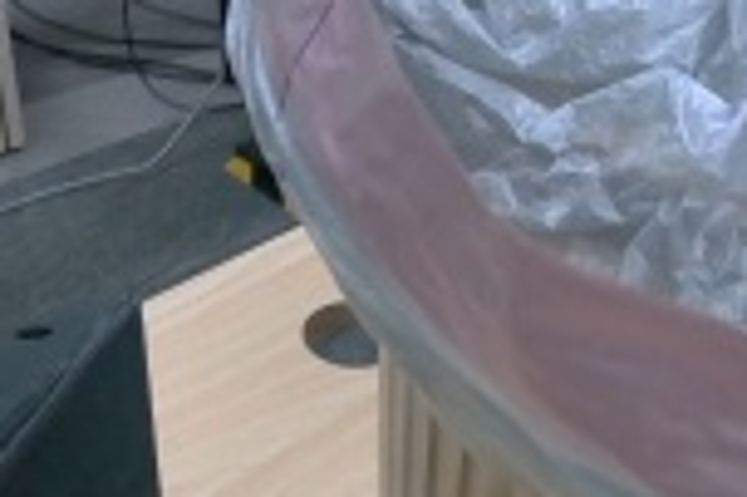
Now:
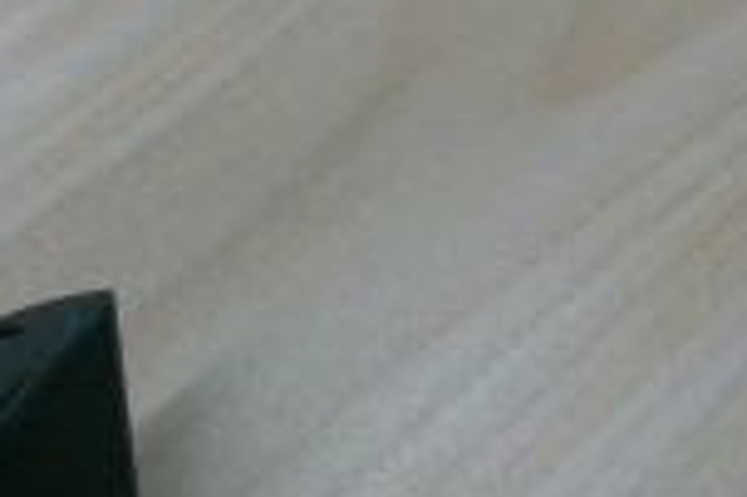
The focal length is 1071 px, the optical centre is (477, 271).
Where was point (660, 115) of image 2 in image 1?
out of view
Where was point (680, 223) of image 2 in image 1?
out of view
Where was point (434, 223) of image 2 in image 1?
out of view
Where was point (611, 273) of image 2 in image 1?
out of view
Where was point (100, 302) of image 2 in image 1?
on the gripper
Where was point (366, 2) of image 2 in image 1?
out of view
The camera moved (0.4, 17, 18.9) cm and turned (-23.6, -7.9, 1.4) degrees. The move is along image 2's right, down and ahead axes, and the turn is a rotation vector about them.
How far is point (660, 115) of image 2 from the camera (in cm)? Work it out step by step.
Match in image 1: out of view, so can't triangulate
Depth ≈ 12.8 cm
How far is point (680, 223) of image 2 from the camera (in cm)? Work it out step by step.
Match in image 1: out of view, so can't triangulate
Depth ≈ 12.1 cm
